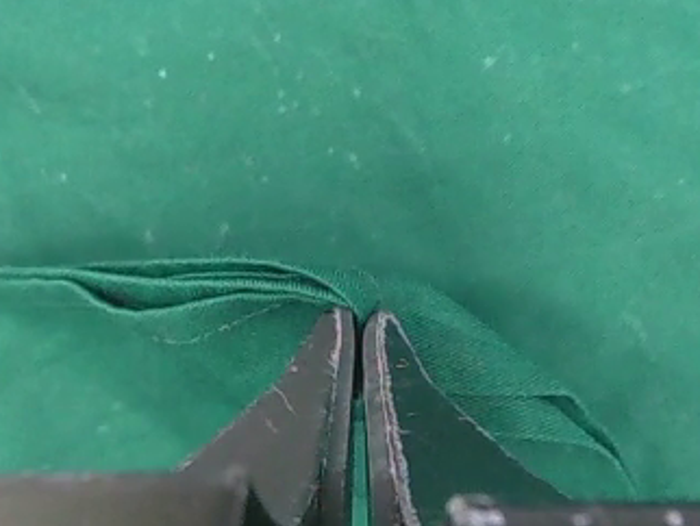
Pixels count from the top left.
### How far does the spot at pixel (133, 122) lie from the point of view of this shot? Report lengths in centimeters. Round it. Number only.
23

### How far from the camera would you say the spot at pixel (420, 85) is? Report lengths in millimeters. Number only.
217

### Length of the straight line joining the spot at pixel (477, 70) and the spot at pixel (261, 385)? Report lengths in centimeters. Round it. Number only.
10

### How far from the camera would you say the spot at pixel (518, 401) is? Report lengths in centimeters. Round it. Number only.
20

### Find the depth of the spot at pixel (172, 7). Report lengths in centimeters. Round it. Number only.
22

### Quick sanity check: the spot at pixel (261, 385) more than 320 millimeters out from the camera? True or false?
False.

